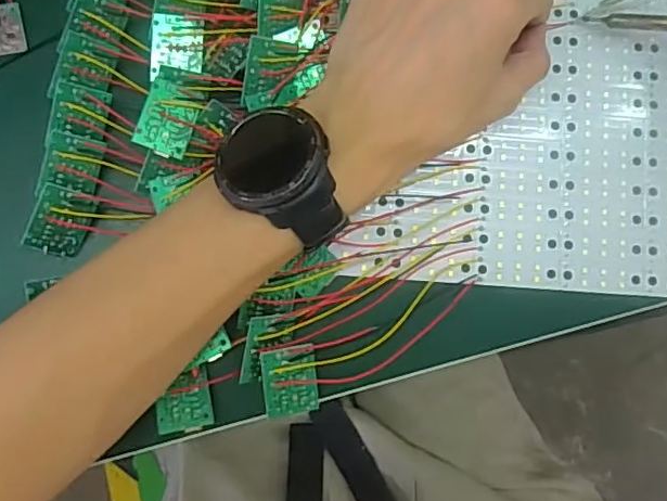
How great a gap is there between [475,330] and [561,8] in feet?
0.619

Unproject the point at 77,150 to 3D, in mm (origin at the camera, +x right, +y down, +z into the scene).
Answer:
(-126, -50, 291)

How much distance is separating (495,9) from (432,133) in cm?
5.6

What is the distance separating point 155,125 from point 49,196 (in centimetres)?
6.2

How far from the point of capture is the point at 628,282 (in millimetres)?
332

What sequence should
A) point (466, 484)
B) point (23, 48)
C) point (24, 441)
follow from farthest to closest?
1. point (466, 484)
2. point (23, 48)
3. point (24, 441)

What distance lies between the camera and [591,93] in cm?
33.0

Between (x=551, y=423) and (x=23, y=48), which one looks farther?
(x=551, y=423)

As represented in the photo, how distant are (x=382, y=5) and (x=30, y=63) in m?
0.188

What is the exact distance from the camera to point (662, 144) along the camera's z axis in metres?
0.334

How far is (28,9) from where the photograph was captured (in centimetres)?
30.6

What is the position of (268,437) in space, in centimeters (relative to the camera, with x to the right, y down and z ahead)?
(-4.8, 13.3, 45.6)

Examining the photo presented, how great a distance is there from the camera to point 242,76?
0.295 m

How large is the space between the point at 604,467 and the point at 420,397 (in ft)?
2.657

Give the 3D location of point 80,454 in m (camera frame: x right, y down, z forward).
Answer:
(-0.102, 0.081, 0.251)

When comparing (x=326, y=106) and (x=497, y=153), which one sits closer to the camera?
(x=326, y=106)

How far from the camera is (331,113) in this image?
0.859 ft

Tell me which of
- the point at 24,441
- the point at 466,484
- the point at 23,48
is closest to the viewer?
the point at 24,441

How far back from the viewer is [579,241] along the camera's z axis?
12.98 inches

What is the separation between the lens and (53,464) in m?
0.245

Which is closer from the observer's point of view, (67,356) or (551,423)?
(67,356)

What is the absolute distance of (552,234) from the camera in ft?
1.080

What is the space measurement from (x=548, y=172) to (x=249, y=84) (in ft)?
0.544
